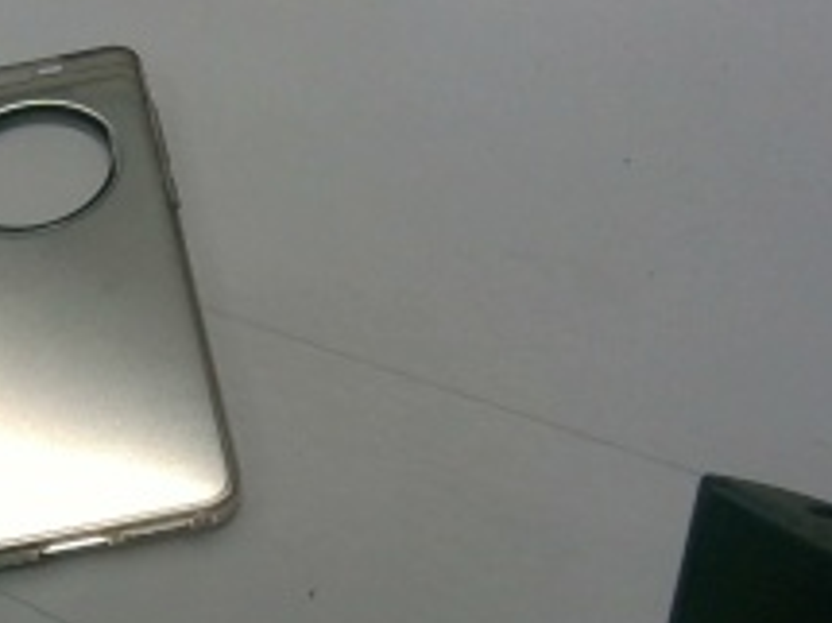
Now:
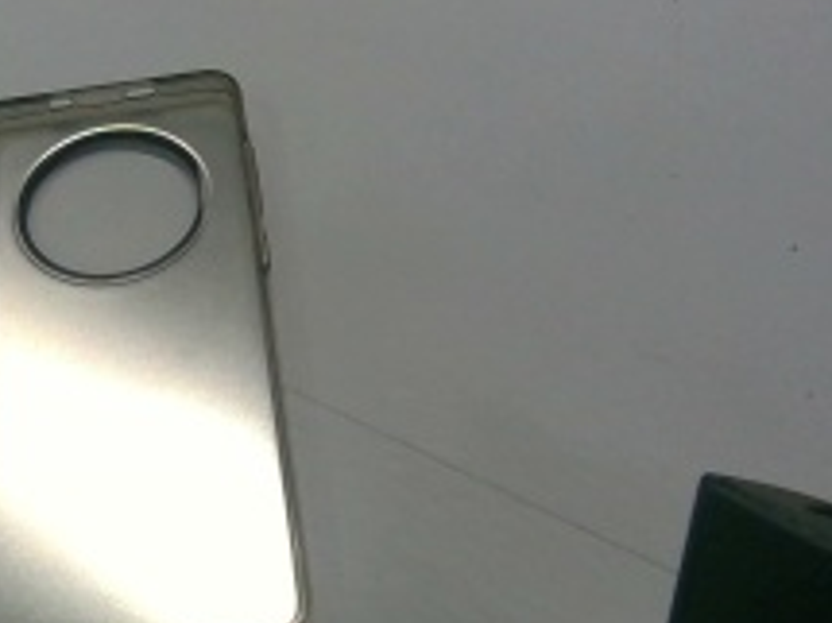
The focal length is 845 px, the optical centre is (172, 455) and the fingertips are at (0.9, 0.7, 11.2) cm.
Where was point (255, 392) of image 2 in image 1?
[174, 312]
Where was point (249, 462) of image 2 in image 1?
[174, 368]
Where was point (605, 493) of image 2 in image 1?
[491, 368]
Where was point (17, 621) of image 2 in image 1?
out of view
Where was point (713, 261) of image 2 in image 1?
[563, 176]
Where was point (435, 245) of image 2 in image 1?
[323, 178]
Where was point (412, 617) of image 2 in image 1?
[331, 483]
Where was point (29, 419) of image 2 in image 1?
out of view
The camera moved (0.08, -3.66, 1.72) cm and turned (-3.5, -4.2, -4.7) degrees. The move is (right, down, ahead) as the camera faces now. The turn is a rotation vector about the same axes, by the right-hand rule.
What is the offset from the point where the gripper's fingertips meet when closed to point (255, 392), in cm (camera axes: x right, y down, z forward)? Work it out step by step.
Match in image 1: (174, 312)
Lens distortion: small
Corrected for the turn = (174, 312) rotated by (3.5, 4.2, 4.7) degrees = (250, 261)
Shift in y = 261 - 392 = -131 px
Pixels from centre = 261 - 455 = -194 px
Depth = (focal length · move down - pixels from centre · move ahead) / shift = (845 · (-3.66) - (-194) · 1.72) / (-131) = (-3092.7 - (-333.68)) / (-131) = -2759.02 / (-131) = 21.1 cm
Right of the camera = (x - centre x) · depth / focal length = (255 - 172) · 21.1 / 845 = 2.1 cm
Down from the camera = (y - centre y) · depth / focal length = (392 - 455) · 21.1 / 845 = -1.6 cm
Offset = (right, down, depth) - fingertips = (2.1, -1.6, 21.1) - (0.9, 0.7, 11.2) = (1.2, -2.3, 9.9) cm
Would the fingertips close on that exact spot? no
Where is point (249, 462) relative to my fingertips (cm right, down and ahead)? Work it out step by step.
Match in image 1: (174, 368)
Lens distortion: small
Corrected for the turn = (174, 368) rotated by (3.5, 4.2, 4.7) degrees = (246, 318)
Shift in y = 318 - 462 = -144 px
Pixels from centre = 318 - 455 = -137 px
Depth = (focal length · move down - pixels from centre · move ahead) / shift = (845 · (-3.66) - (-137) · 1.72) / (-144) = (-3092.7 - (-235.64)) / (-144) = -2857.06 / (-144) = 19.8 cm
Right of the camera = (x - centre x) · depth / focal length = (249 - 172) · 19.8 / 845 = 1.8 cm
Down from the camera = (y - centre y) · depth / focal length = (462 - 455) · 19.8 / 845 = 0.2 cm
Offset = (right, down, depth) - fingertips = (1.8, 0.2, 19.8) - (0.9, 0.7, 11.2) = (0.9, -0.5, 8.6) cm
Would the fingertips close on that exact spot? no
